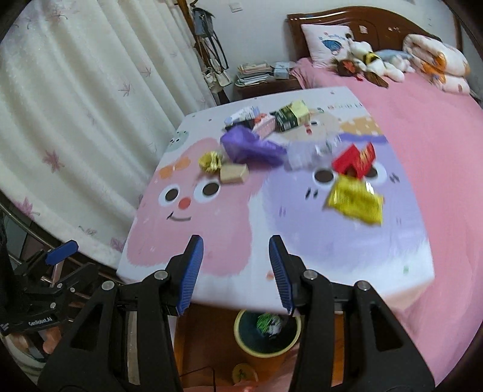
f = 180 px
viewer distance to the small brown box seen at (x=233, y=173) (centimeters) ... 38.9
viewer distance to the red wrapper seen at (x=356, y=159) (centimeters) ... 27.7
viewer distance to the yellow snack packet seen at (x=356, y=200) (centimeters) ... 26.2
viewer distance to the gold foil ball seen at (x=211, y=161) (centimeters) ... 41.3
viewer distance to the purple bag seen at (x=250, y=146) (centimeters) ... 36.0
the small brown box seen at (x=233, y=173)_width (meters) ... 0.043
